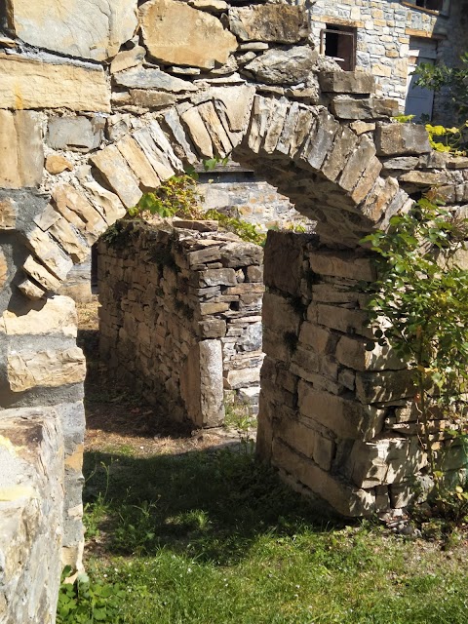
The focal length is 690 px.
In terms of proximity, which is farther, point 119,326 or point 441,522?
point 119,326

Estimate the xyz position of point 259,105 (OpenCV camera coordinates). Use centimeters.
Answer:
(14, -108, 360)

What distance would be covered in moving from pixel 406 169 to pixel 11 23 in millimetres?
2273

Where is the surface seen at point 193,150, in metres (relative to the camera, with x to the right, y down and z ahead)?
(-0.20, -0.81, 3.46)

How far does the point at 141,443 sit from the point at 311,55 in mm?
3928

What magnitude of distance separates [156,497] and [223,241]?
2869mm

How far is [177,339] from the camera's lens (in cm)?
694

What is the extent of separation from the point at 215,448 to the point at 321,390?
1.78 metres

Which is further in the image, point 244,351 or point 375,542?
point 244,351

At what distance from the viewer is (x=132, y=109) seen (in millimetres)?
3311

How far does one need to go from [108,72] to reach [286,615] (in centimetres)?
276

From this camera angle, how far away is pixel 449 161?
13.8 ft

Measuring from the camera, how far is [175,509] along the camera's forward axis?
181 inches

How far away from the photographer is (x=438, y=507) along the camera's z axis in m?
4.38

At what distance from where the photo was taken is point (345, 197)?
12.8 feet

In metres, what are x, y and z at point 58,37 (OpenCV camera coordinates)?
(-0.78, -1.22, 3.05)

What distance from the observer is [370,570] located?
3.85 m

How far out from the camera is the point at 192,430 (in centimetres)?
648

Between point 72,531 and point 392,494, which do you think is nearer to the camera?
point 72,531

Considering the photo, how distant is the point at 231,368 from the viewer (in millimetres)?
6867

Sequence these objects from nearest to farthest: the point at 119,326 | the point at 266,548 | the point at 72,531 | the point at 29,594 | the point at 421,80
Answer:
the point at 29,594 → the point at 72,531 → the point at 266,548 → the point at 119,326 → the point at 421,80

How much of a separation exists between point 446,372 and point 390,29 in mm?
11364

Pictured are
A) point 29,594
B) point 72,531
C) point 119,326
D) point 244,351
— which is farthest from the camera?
point 119,326
